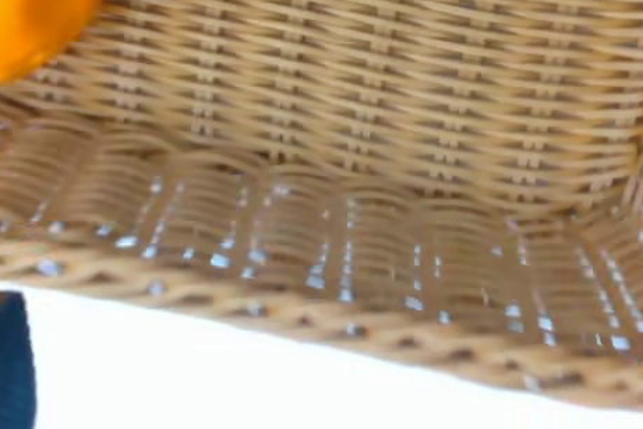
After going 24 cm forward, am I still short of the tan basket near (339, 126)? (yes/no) no
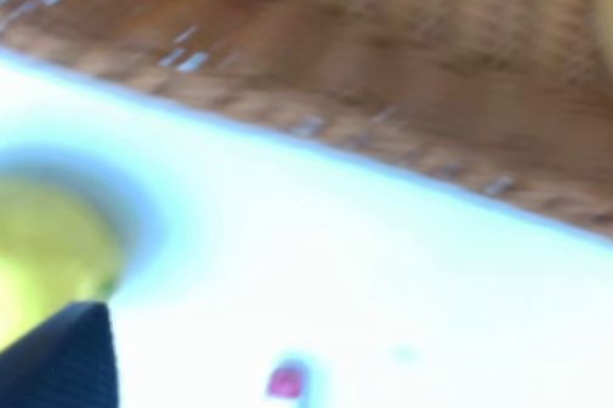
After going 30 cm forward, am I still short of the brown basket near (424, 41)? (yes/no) no
